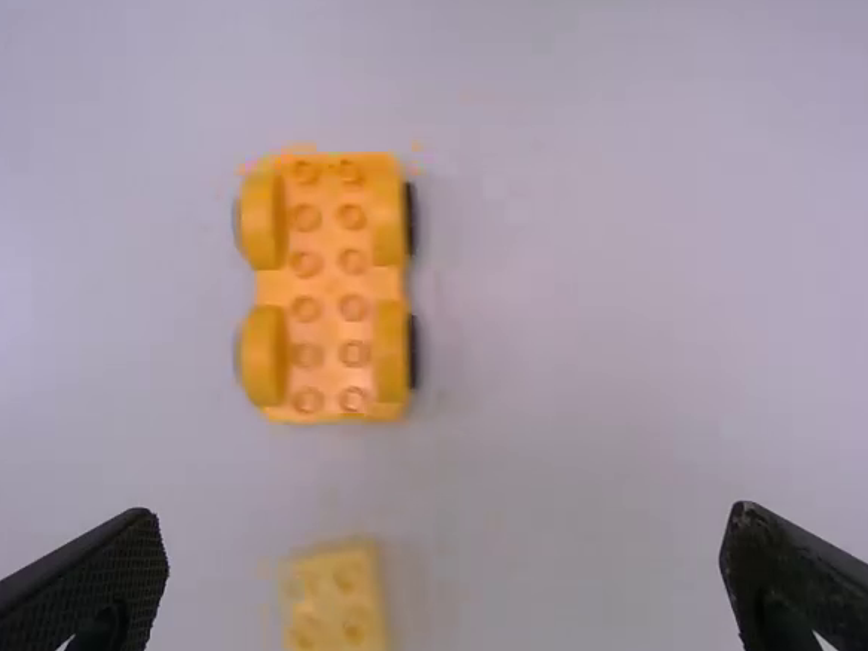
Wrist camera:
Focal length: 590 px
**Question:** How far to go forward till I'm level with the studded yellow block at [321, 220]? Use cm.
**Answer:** about 12.4 cm

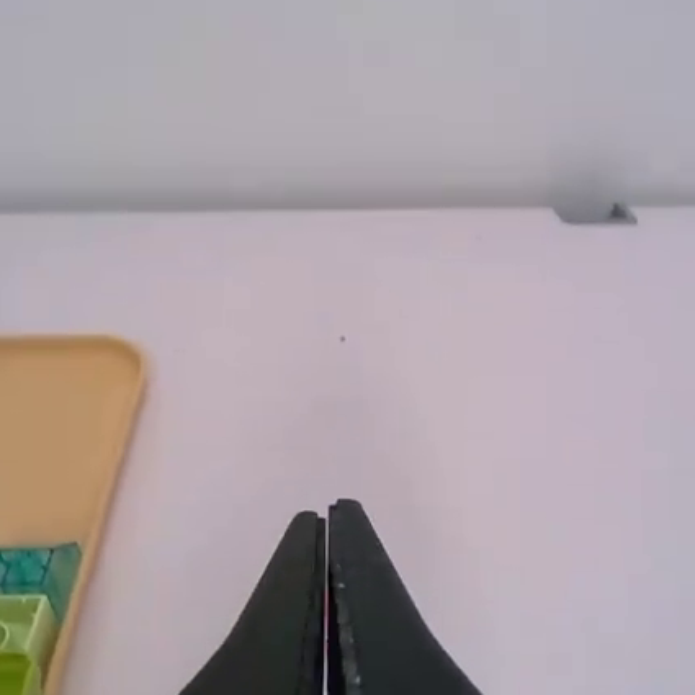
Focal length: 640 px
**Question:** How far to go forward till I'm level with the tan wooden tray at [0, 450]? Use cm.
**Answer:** about 19.5 cm

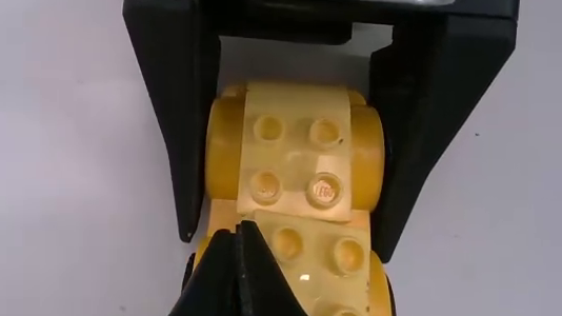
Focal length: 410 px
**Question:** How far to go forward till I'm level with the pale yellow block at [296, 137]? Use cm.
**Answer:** about 3.3 cm

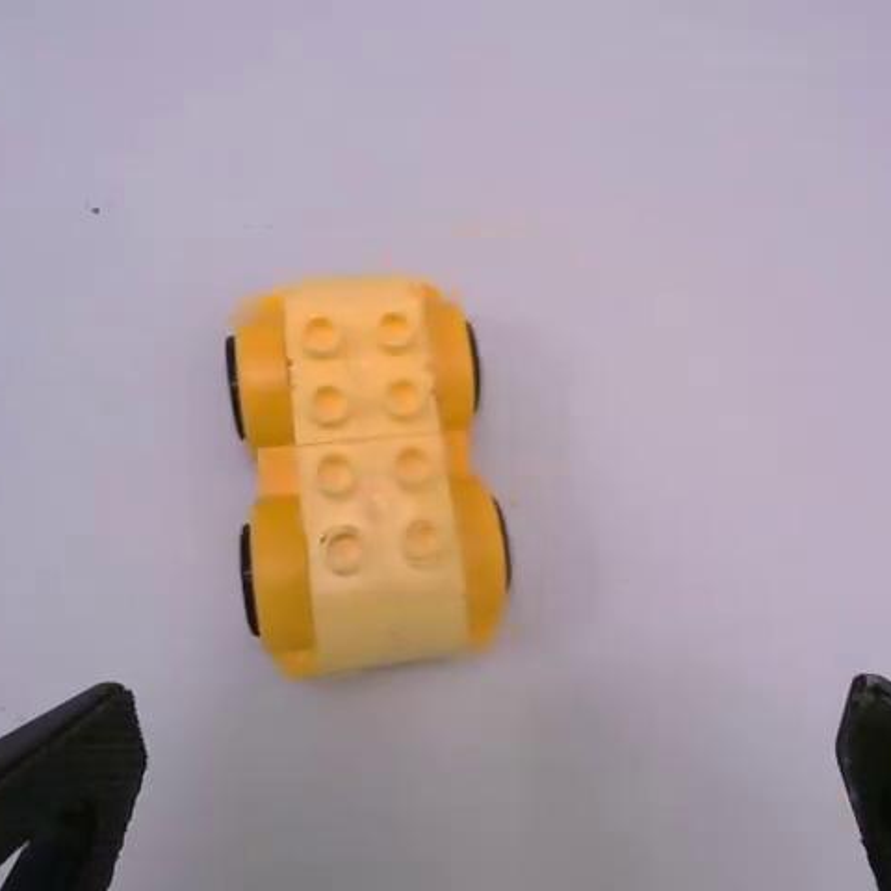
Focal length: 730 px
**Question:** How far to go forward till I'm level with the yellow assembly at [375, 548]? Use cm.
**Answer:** about 5.8 cm

